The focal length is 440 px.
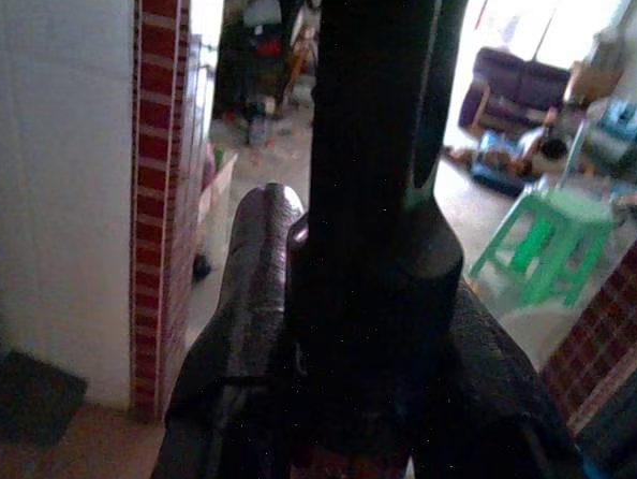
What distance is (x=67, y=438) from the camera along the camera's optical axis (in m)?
0.881

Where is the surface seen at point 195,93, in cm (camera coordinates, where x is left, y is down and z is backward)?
(18.7, -22.1, -66.3)

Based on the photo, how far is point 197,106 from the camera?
687mm

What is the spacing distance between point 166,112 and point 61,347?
57.7 centimetres

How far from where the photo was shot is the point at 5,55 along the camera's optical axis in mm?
596

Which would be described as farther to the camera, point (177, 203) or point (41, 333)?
point (41, 333)

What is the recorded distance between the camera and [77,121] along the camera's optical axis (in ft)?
2.082

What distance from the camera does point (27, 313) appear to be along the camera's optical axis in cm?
85.1

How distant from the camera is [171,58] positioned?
578 millimetres

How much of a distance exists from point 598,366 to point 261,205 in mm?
1026

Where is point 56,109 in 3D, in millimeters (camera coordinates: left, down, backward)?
(381, -189, -629)

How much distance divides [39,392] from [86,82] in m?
0.654

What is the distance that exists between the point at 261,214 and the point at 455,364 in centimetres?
4.5

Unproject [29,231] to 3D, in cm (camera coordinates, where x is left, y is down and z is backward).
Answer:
(50.0, -1.4, -75.0)

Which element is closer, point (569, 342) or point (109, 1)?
point (109, 1)

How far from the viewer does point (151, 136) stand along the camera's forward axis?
2.076 feet

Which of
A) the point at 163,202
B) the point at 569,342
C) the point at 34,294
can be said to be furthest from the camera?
the point at 569,342

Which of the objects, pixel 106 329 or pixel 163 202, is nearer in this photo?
pixel 163 202

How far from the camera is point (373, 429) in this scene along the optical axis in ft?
0.208

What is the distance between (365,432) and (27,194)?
817mm

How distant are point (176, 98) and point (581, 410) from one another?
97.1 cm

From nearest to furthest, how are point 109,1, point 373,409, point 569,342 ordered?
point 373,409 < point 109,1 < point 569,342

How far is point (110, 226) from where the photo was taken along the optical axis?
722 mm
